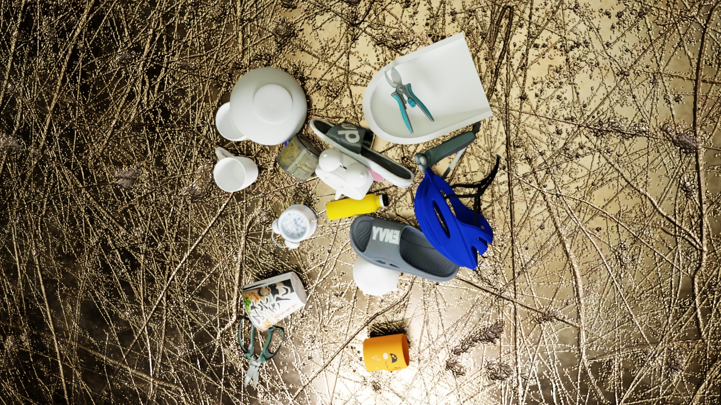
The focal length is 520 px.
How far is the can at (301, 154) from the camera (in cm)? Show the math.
Edge pixels: (311, 139), (287, 173)
Real size ≈ 9.6 cm
Apparent size = sqrt((311 - 287)^2 + (173 - 139)^2) = 42 px
Depth = focal length * real size / apparent size = 520 * 9.6 / 42 = 118.9 cm
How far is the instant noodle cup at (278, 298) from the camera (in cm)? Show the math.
Edge pixels: (245, 311), (304, 289)
Real size ≈ 15.4 cm
Apparent size = sqrt((304 - 245)^2 + (311 - 289)^2) = 63 px
Depth = focal length * real size / apparent size = 520 * 15.4 / 63 = 127.1 cm
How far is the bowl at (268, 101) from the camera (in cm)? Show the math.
Edge pixels: (268, 67), (268, 145)
Real size ≈ 17.6 cm
Apparent size = 145 - 67 = 78 px
Depth = focal length * real size / apparent size = 520 * 17.6 / 78 = 117.3 cm
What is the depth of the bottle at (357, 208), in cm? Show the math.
Edge pixels: (325, 211), (388, 199)
Real size ≈ 14.9 cm
Apparent size = sqrt((388 - 325)^2 + (211 - 199)^2) = 64 px
Depth = focal length * real size / apparent size = 520 * 14.9 / 64 = 121.1 cm
